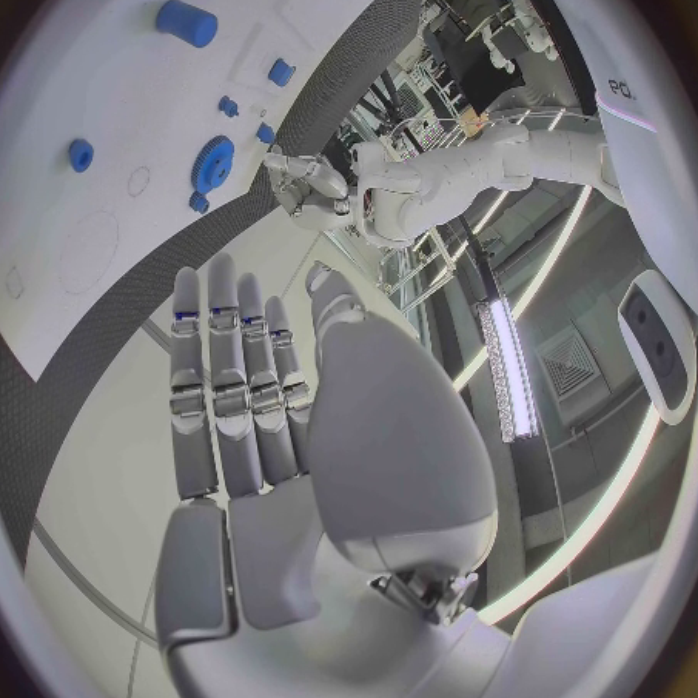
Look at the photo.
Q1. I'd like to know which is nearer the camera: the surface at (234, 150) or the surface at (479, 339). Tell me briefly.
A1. It's the surface at (234, 150).

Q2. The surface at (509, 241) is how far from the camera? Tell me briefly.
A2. 111.9 inches from the camera.

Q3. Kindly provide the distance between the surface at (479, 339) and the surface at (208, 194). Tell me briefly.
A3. Looks like 113.5 inches.

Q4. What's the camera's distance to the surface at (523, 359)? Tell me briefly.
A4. About 20.9 inches.

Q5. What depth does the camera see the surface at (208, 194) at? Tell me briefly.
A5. 8.9 inches or so.

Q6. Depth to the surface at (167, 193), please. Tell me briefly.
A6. Its depth is about 5.6 inches.

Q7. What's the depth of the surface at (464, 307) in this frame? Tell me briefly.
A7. Roughly 109.5 inches from the viewpoint.

